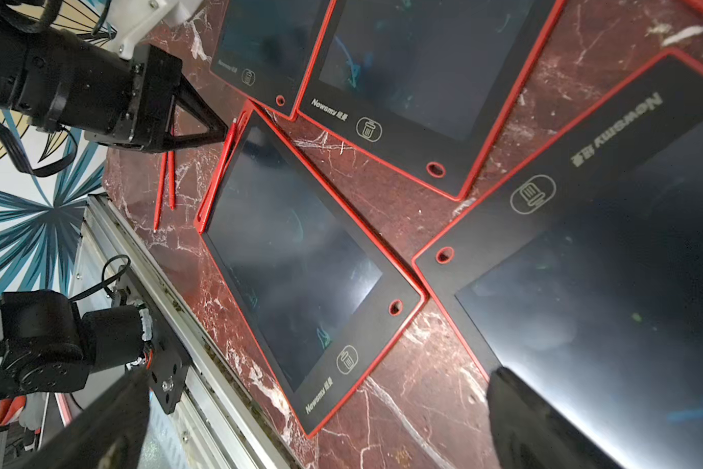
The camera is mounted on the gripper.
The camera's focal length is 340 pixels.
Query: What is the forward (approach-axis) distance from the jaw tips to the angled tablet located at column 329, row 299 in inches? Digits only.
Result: 4.9
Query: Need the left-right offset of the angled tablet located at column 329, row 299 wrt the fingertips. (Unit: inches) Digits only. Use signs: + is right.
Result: 0.3
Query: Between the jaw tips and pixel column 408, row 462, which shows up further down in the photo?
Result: pixel column 408, row 462
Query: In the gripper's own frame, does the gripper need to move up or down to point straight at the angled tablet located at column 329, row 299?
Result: down
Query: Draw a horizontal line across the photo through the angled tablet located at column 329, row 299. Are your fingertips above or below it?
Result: below
